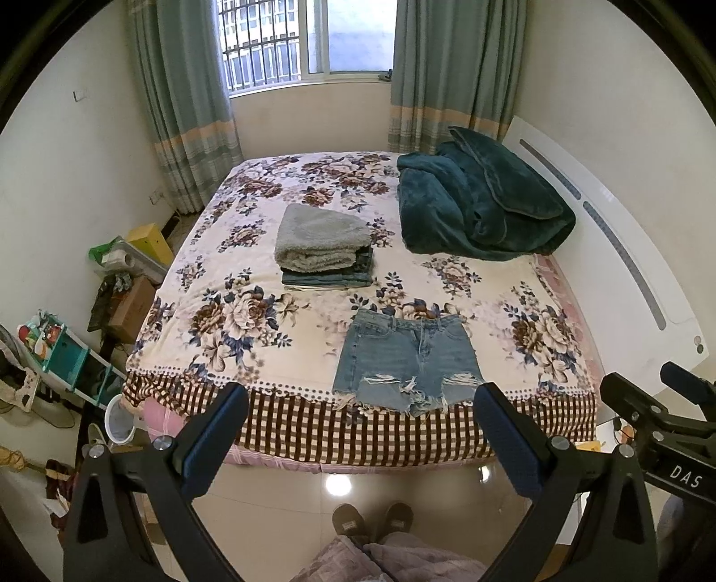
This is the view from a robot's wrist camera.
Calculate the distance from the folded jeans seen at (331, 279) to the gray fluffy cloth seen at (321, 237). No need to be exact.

About 17 centimeters, straight-line.

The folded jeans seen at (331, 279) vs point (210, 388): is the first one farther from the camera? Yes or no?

Yes

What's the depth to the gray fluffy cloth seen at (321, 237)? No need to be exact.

82 centimeters or so.

